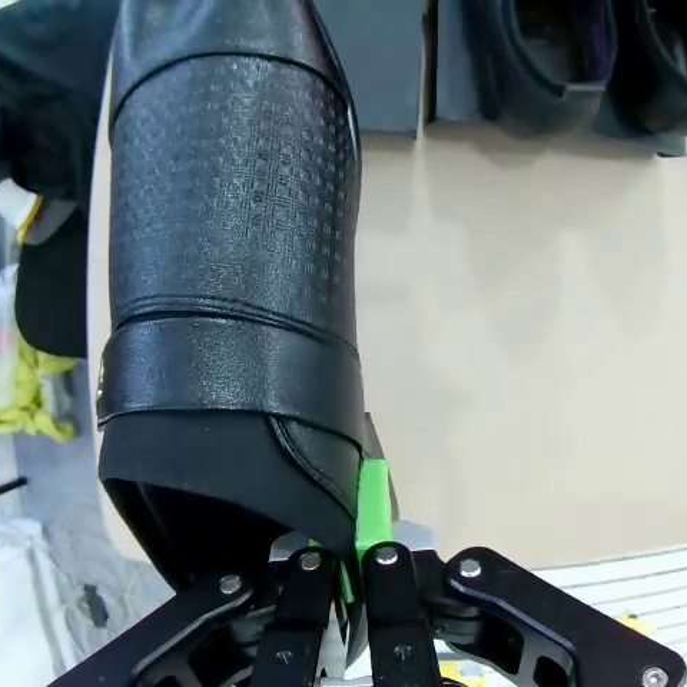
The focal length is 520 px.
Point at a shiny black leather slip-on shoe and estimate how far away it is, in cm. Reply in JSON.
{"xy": [231, 407], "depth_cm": 10.2}
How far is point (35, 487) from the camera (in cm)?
144.7
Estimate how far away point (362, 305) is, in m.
0.422
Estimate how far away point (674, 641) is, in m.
0.553
